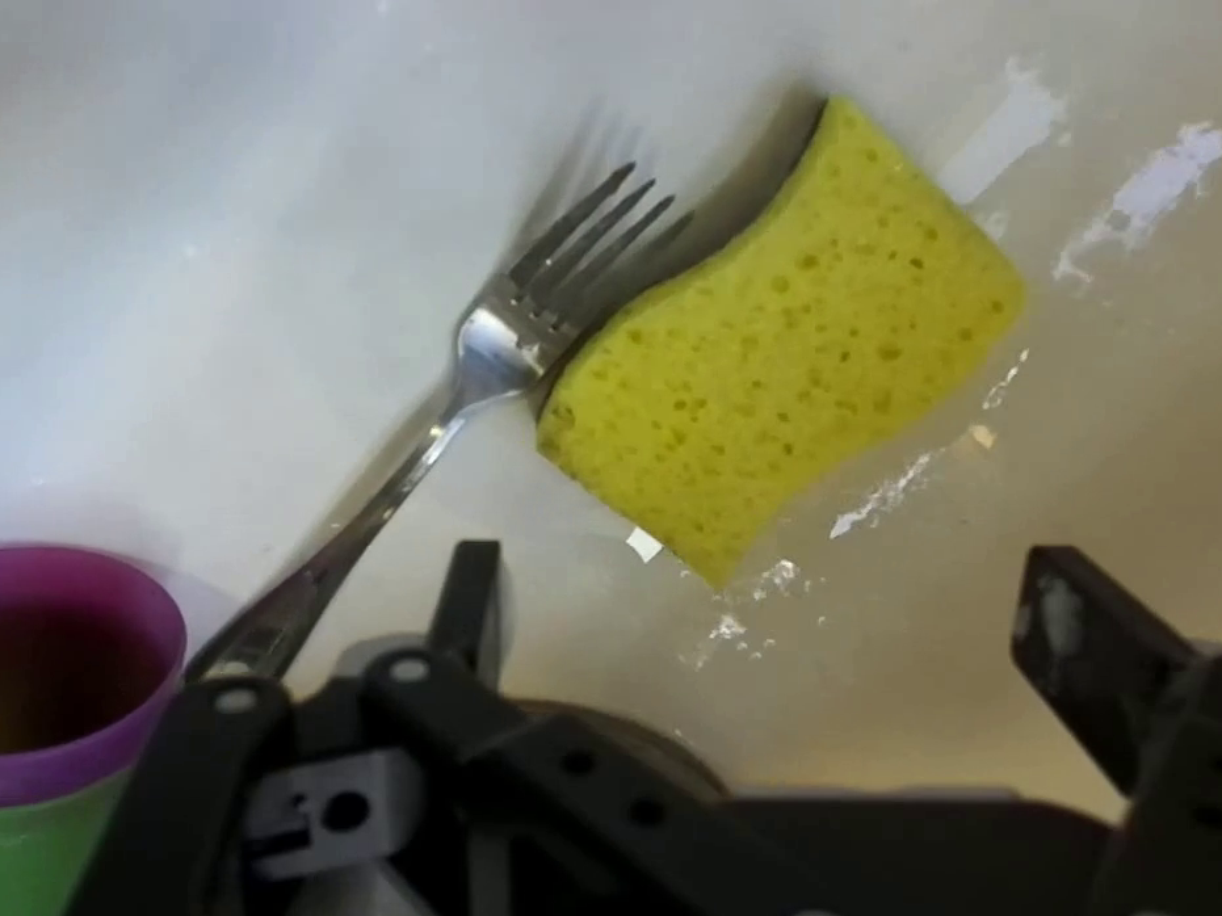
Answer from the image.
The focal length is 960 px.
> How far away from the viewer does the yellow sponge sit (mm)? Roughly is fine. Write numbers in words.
two hundred forty-eight millimetres
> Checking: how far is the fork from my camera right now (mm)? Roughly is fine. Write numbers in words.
two hundred fifty-five millimetres
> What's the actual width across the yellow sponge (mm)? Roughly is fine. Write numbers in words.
sixty-eight millimetres
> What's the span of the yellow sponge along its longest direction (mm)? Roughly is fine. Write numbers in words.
one hundred fourteen millimetres
